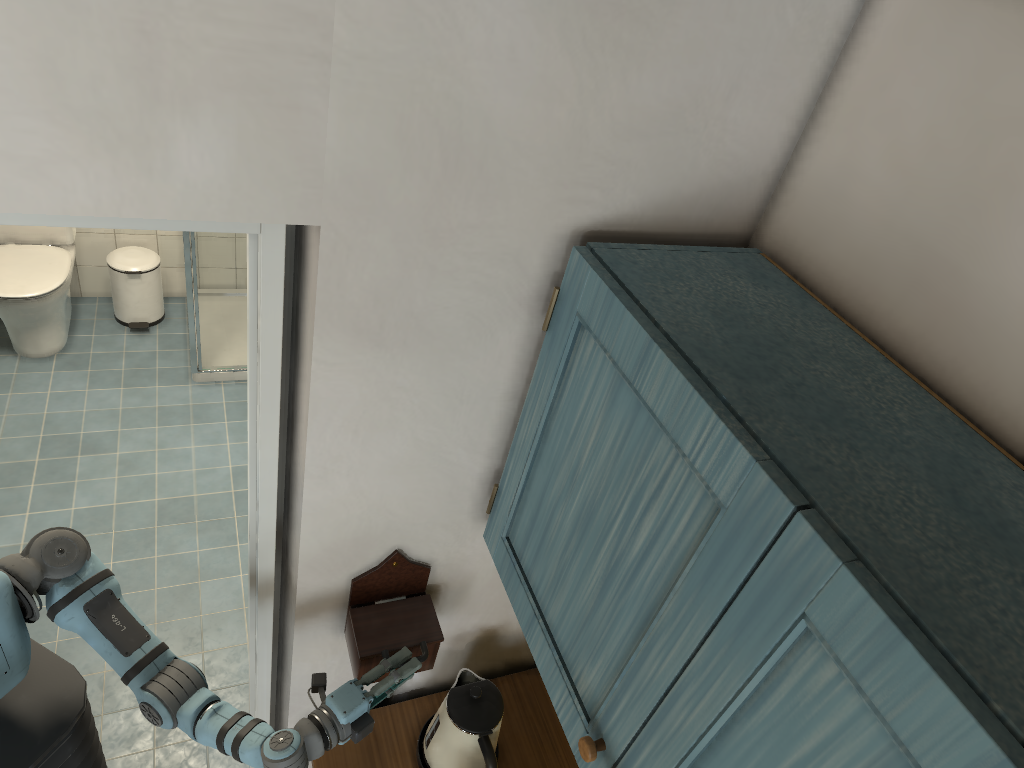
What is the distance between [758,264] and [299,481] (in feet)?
2.543

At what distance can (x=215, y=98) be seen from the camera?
67.0 cm

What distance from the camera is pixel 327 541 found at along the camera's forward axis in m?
1.158

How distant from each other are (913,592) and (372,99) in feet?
2.228

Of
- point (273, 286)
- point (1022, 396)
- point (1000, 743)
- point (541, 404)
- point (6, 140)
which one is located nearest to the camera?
point (1000, 743)

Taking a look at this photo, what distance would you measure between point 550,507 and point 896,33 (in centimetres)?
75.4

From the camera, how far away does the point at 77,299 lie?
3784 mm

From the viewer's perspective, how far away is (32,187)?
2.174 ft

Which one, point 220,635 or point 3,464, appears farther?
point 3,464

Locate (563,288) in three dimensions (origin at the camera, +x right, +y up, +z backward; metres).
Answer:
(0.070, 0.129, -0.924)

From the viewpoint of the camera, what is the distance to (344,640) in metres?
1.371

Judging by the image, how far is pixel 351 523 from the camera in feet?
3.773

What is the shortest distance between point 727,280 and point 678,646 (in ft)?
1.532

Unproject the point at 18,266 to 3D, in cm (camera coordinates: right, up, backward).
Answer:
(-227.3, 54.1, -315.2)

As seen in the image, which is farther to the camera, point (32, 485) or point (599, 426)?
point (32, 485)

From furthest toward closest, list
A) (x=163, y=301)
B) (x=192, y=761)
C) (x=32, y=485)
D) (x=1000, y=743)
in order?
1. (x=163, y=301)
2. (x=32, y=485)
3. (x=192, y=761)
4. (x=1000, y=743)

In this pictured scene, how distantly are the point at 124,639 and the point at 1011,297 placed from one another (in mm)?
1316

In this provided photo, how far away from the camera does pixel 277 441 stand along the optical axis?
3.562 ft

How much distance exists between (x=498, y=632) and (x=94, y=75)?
52.46 inches

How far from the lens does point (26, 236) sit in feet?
10.963

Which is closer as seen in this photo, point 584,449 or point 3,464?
point 584,449

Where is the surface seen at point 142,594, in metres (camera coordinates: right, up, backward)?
(-1.372, -0.782, -2.541)

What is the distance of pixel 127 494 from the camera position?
2.867 meters
